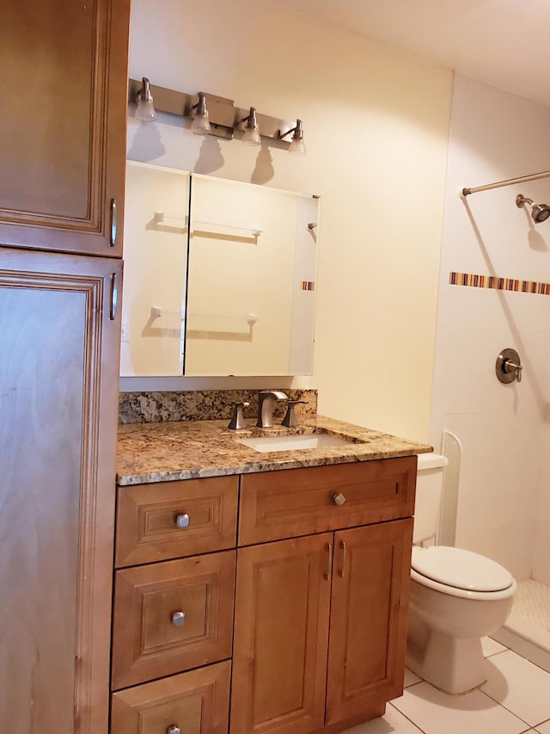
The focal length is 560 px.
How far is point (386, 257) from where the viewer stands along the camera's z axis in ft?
7.52

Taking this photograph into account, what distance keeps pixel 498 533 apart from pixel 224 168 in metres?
2.13

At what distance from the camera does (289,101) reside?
6.63ft

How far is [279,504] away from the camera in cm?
147

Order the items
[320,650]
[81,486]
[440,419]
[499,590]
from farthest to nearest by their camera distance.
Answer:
1. [440,419]
2. [499,590]
3. [320,650]
4. [81,486]

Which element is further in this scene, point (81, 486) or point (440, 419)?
point (440, 419)

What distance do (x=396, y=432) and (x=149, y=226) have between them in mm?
1332

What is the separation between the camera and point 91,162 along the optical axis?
1194 mm

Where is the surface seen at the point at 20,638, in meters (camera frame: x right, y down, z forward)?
(-0.55, 0.58, 1.20)

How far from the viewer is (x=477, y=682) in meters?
2.02

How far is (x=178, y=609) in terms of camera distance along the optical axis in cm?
134

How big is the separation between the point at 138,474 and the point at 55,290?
439mm

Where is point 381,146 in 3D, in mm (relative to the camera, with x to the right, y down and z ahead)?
(425, -880, 2234)

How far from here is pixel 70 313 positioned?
120 cm

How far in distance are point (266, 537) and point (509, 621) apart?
153 cm

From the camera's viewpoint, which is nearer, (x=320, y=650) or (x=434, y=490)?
(x=320, y=650)

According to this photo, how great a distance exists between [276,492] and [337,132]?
55.6 inches

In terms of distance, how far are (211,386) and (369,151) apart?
1.12m

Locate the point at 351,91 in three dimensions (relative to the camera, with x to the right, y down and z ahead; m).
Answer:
(0.30, -1.06, 2.15)

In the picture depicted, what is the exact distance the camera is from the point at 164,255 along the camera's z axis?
5.91 ft

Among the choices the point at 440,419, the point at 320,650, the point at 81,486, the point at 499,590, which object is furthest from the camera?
the point at 440,419

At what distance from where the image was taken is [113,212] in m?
1.23
